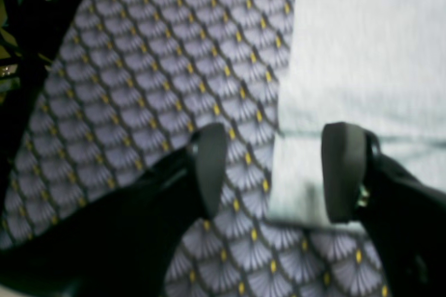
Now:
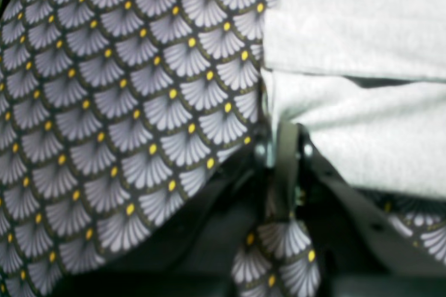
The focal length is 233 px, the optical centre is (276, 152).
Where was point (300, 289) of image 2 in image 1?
out of view
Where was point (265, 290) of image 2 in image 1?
out of view
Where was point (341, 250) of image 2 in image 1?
on the gripper
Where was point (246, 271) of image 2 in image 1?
out of view
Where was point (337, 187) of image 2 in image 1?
on the gripper
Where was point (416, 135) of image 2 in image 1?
hidden
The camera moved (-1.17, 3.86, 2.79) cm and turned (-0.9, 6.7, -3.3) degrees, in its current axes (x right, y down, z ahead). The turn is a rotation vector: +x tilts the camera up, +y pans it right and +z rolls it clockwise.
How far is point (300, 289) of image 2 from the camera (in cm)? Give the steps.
In image 1: out of view, so can't triangulate
Depth by eye ≈ 13.8 cm
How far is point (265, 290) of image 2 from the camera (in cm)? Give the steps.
In image 1: out of view, so can't triangulate
Depth by eye ≈ 13.8 cm
